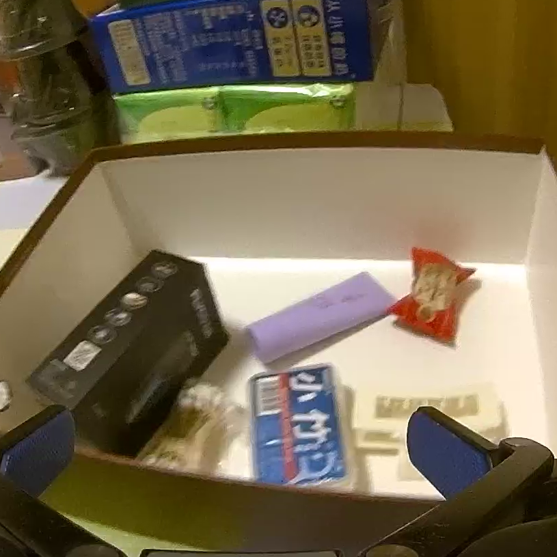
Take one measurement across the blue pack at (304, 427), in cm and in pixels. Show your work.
Real span: about 5.0 cm
Endpoints: (250, 432), (340, 424)
Apparent span = sqrt((340 - 250)^2 + (432 - 424)^2) = 90 px
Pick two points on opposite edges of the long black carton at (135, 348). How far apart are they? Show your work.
Real span: about 7.7 cm
Endpoints: (94, 308), (179, 392)
Apparent span = sqrt((179 - 94)^2 + (392 - 308)^2) = 120 px
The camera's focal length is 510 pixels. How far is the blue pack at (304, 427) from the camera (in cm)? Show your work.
Distance = focal length * real span / apparent span = 510 * 5.0 / 90 = 28.3 cm
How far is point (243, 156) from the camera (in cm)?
35.4
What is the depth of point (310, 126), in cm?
45.5
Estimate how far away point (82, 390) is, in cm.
26.2
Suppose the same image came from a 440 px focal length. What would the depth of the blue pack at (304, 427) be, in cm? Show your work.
Distance = focal length * real span / apparent span = 440 * 5.0 / 90 = 24.4 cm
